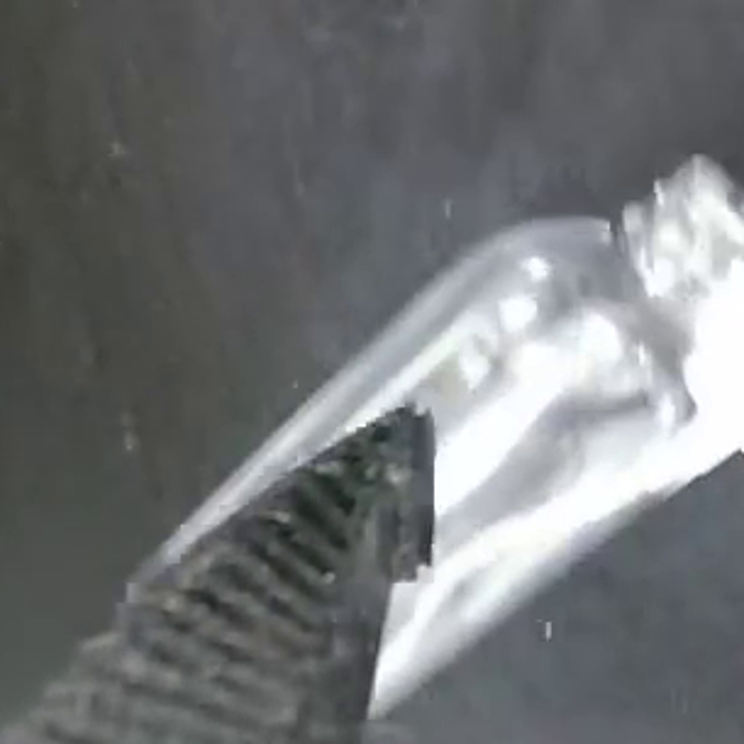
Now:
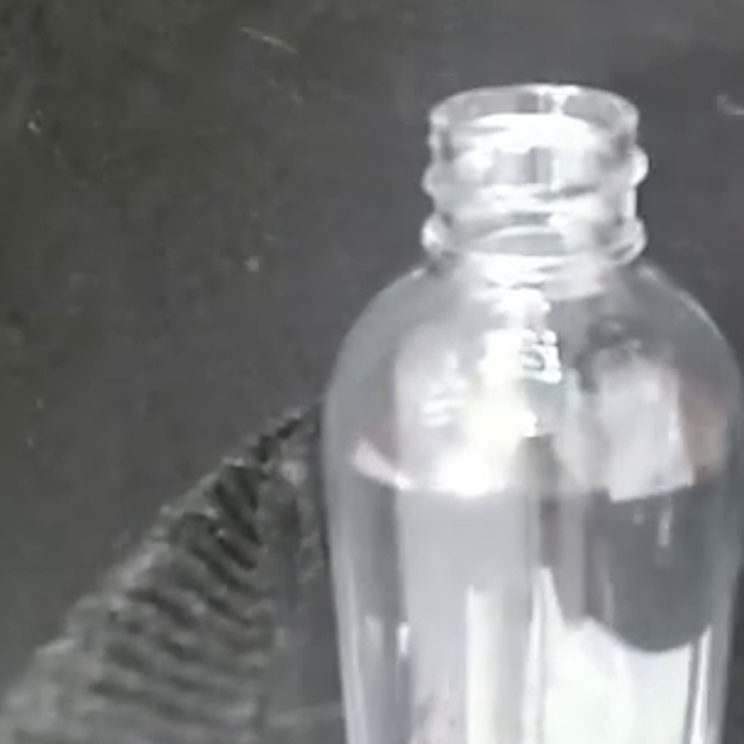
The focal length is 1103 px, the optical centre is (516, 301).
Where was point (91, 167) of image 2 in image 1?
out of view
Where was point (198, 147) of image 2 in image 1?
[26, 68]
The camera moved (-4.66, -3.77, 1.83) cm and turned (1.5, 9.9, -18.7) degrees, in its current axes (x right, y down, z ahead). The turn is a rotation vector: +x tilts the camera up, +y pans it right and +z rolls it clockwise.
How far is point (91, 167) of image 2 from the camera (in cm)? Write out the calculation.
Match in image 1: out of view, so can't triangulate
Depth by eye ~ 13.4 cm
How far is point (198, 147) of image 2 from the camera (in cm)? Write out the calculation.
Match in image 1: (26, 68)
Lens distortion: small
With the camera's turn undone = (26, 68) rotated by (-1.5, -9.9, 18.7) degrees = (-106, -111)
Disparity in x = -106 - 198 = -304 px
Pixels from centre = -106 - 516 = -622 px
Depth = (focal length * move right - pixels from centre * move ahead) / disparity = (1103 * (-4.66) - (-622) * 1.83) / (-304) = (-5139.98 - (-1138.26)) / (-304) = -4001.72 / (-304) = 13.2 cm
